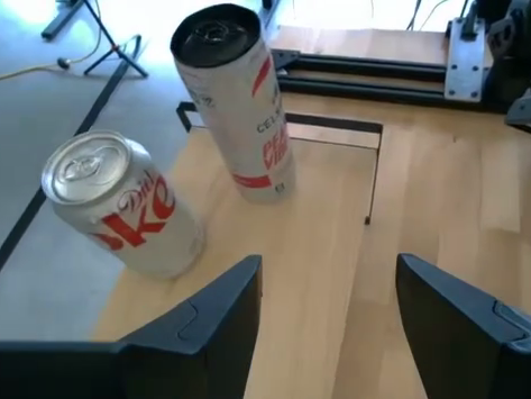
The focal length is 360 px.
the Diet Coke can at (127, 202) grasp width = 6.4 centimeters
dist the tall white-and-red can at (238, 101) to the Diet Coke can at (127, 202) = 9.2 centimeters
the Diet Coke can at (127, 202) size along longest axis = 13.2 centimeters
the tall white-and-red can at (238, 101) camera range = 21.4 centimeters
